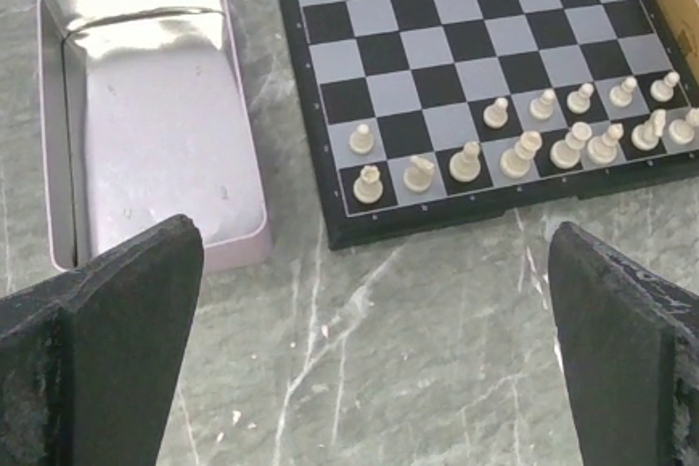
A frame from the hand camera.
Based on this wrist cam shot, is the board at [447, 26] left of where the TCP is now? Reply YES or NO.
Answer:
NO
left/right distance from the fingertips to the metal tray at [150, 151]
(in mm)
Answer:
Left by 158 millimetres
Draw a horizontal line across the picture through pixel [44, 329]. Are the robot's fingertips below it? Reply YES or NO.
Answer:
NO
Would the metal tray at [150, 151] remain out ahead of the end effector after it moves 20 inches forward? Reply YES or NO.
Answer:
NO
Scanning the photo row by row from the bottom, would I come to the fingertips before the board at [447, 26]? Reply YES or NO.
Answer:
YES
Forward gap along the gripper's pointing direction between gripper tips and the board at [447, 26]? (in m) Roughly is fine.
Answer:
About 0.30 metres
